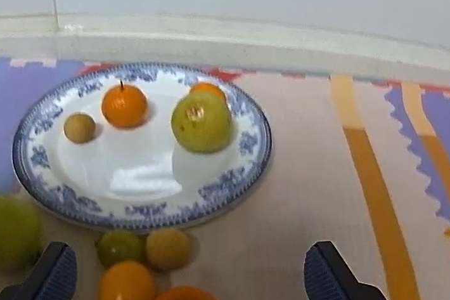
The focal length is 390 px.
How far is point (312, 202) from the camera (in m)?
0.287
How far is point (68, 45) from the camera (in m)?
0.425
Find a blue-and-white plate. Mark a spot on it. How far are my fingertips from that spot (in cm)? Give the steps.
Where the fingertips would meet: pixel (194, 246), depth ≈ 12.9 cm
Blue-and-white plate: pixel (84, 195), depth ≈ 27.9 cm
Ahead = object depth − fingertip depth = 27.9 − 12.9 = 15.0 cm
Right of the fingertips ≈ -8.0 cm
Down from the fingertips ≈ 0.5 cm
Straight-line distance = √(ahead² + right² + down²) = √(15.0² + (-8.0)² + 0.5²) = 17.0 cm
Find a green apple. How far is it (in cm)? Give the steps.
Position in the image: (201, 122)
Edge pixels: (201, 91), (201, 152)
Apparent size = 152 − 91 = 61 px
Actual size ≈ 4.9 cm
Depth = focal length × actual size / apparent size = 390 × 4.9 / 61 = 31.3 cm
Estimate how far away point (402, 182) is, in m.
0.302
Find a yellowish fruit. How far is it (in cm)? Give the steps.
Position in the image: (168, 249)
Edge pixels: (145, 250), (194, 250)
Apparent size = 194 − 145 = 49 px
Actual size ≈ 3.0 cm
Depth = focal length × actual size / apparent size = 390 × 3.0 / 49 = 23.9 cm
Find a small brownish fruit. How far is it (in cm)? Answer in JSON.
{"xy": [79, 127], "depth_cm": 32.3}
